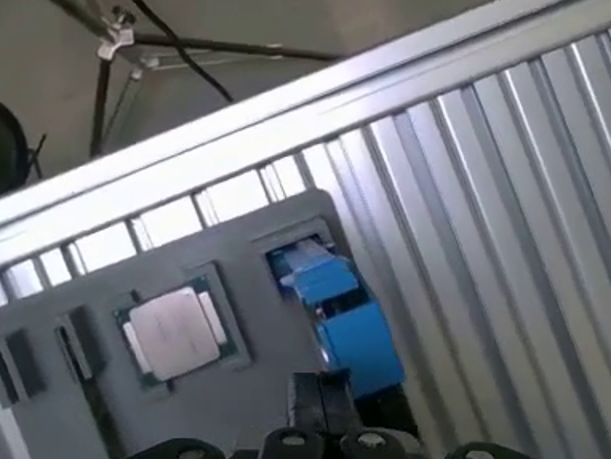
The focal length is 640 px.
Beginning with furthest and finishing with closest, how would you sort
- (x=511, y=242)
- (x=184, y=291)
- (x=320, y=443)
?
(x=511, y=242) > (x=184, y=291) > (x=320, y=443)

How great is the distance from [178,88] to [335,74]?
80.0cm

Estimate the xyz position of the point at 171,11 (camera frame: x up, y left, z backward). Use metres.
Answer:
(0.395, 0.242, -1.120)

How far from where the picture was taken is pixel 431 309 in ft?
1.174

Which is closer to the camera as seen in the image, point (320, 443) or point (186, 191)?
point (320, 443)

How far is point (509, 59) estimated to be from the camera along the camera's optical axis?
35.5cm

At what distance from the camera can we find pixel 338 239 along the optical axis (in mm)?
348

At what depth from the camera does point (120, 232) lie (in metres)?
0.345

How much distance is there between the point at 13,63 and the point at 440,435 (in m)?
1.047

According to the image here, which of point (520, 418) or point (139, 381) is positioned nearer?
point (139, 381)

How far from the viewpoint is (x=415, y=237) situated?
0.356m

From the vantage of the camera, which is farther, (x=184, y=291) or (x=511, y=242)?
(x=511, y=242)

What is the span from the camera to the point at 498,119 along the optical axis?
35.6 centimetres

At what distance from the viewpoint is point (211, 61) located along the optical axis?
1113 millimetres

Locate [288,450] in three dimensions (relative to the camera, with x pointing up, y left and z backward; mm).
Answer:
(-40, 3, -117)

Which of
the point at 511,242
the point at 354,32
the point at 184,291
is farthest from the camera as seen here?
the point at 354,32

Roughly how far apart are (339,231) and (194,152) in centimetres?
9.1

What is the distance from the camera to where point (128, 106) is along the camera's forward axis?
42.86 inches

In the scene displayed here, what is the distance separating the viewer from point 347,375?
0.551 ft

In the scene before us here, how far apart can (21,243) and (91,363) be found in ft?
0.255

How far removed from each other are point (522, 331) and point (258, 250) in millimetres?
155

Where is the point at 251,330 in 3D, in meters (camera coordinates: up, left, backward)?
(-0.054, 0.029, -0.343)

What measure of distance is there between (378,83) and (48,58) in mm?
939
